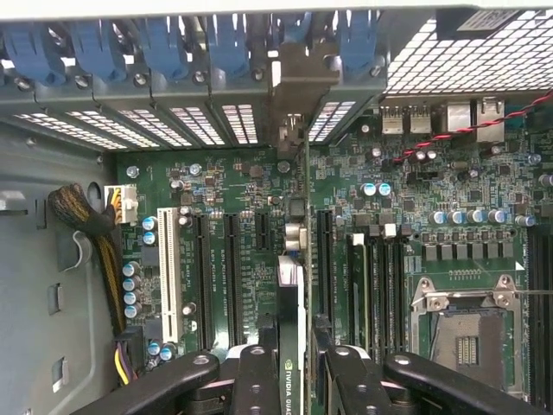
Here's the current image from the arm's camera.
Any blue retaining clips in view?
Yes
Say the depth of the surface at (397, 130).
8.3 inches
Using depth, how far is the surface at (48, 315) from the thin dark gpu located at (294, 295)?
4.7 inches
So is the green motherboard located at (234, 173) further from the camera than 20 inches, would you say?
No
